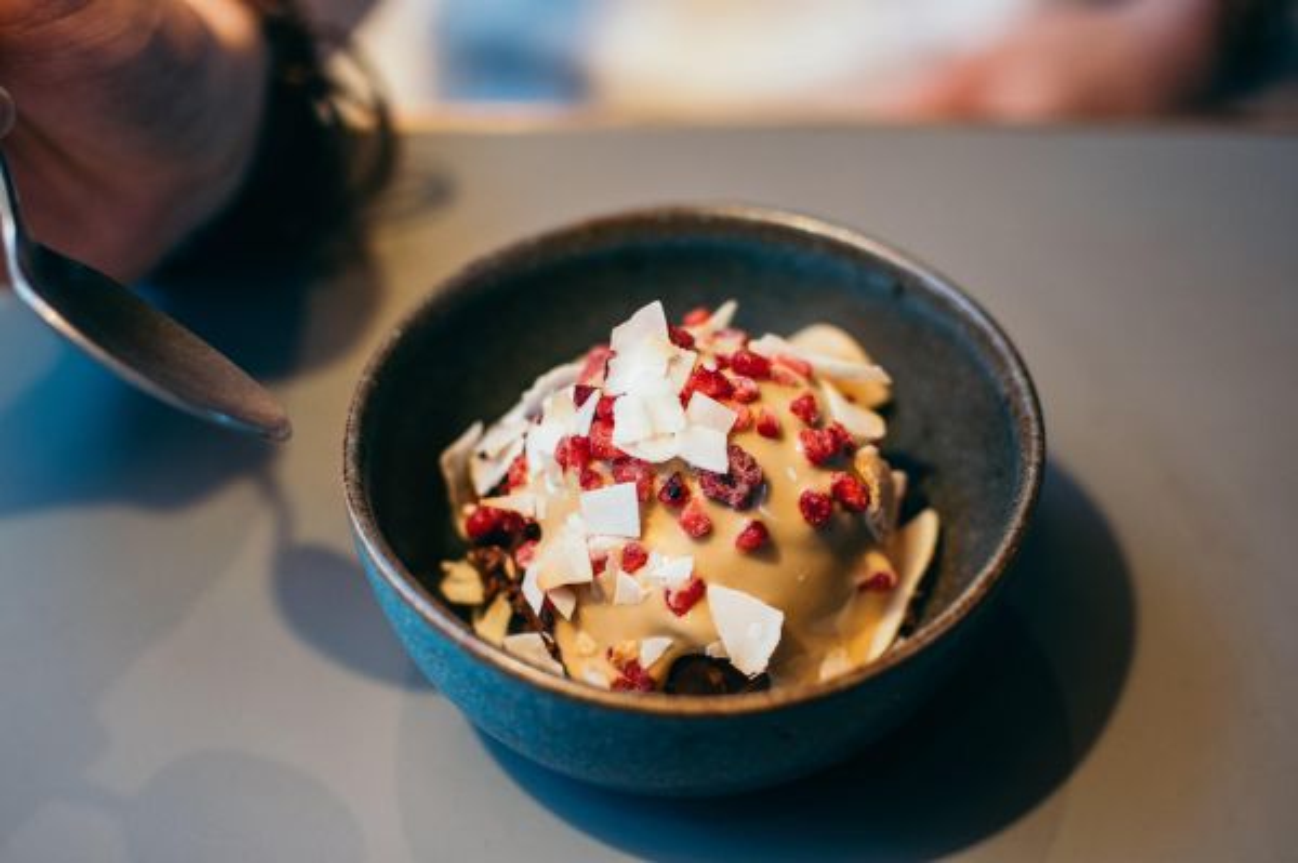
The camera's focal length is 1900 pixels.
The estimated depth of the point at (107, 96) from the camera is 41.8 cm.
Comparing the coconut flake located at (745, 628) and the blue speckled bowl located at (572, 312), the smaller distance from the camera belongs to the coconut flake.
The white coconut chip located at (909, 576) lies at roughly 37.7 cm from the camera.
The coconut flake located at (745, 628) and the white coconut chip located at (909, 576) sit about 4.5 cm from each other.
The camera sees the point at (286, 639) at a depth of 39.3 cm.
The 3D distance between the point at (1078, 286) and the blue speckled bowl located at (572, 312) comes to 14.0 cm.
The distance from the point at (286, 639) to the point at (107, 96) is 12.7 cm.
